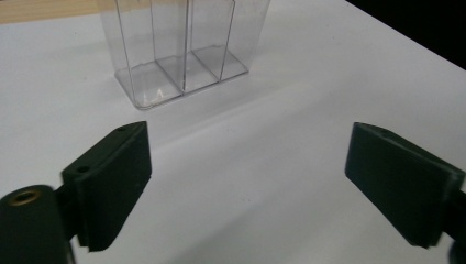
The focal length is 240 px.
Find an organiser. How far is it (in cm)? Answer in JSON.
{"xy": [181, 42], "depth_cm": 17.6}
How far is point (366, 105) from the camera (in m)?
0.266
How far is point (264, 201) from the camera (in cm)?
17.2
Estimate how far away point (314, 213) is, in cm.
17.3
